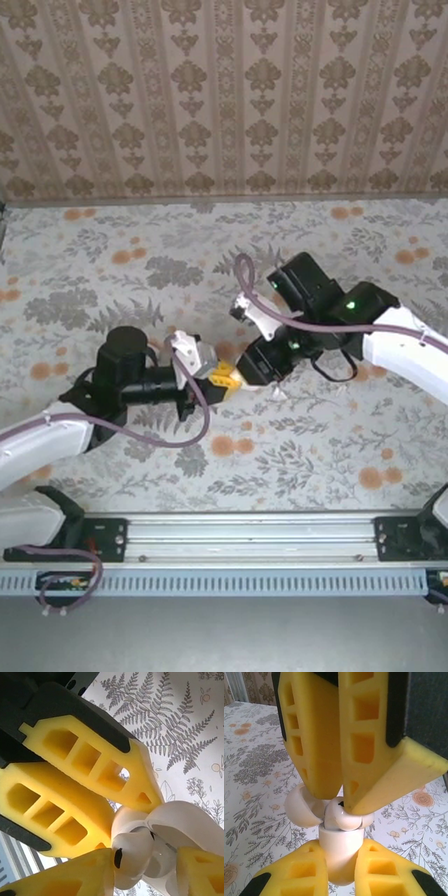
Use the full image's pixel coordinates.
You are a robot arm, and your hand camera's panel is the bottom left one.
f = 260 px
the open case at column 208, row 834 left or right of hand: Right.
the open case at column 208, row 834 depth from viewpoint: 8.6 centimetres.
